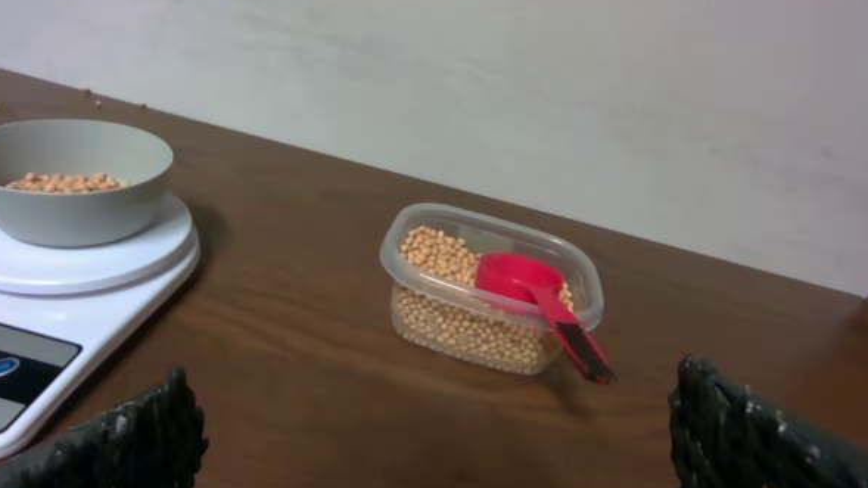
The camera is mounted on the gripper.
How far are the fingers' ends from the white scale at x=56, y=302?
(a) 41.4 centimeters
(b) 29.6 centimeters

b

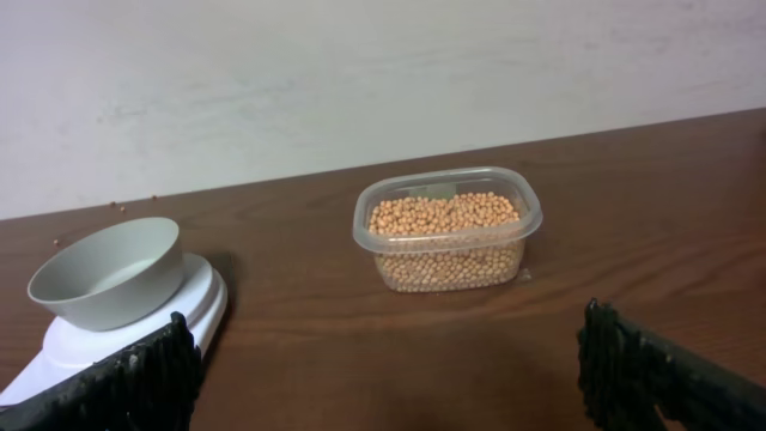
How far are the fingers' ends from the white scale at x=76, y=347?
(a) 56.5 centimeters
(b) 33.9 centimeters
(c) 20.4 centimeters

b

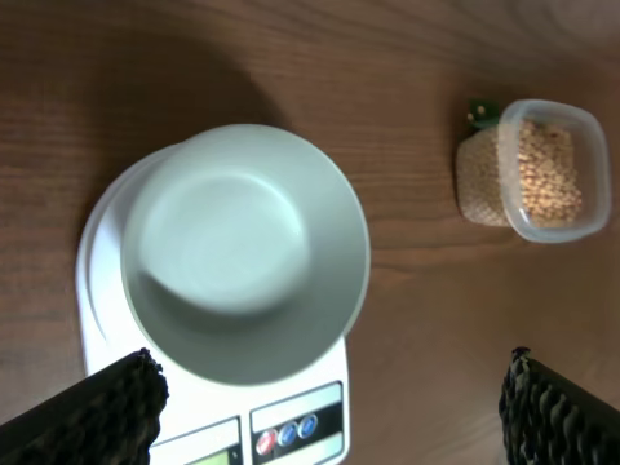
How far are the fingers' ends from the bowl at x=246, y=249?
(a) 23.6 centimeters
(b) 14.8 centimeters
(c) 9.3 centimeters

b

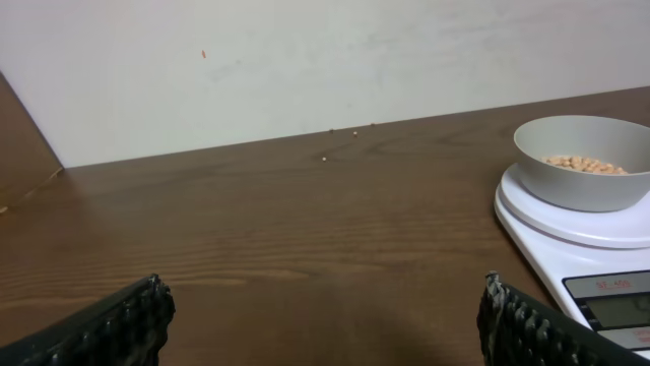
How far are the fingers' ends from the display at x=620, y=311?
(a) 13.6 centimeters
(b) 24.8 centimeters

b

